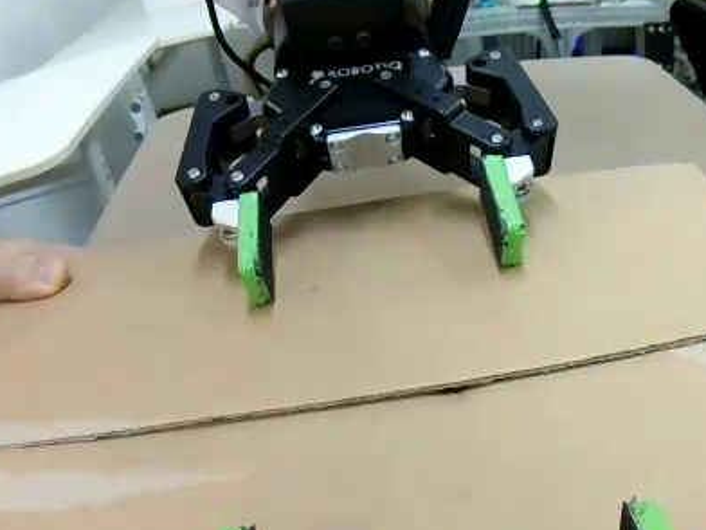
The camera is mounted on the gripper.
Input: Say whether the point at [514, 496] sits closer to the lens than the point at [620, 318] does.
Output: yep
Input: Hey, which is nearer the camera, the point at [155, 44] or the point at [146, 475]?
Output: the point at [146, 475]
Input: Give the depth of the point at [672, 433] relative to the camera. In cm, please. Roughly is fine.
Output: approximately 15 centimetres
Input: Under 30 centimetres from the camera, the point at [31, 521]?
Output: yep
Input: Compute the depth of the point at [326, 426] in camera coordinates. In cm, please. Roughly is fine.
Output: approximately 19 centimetres
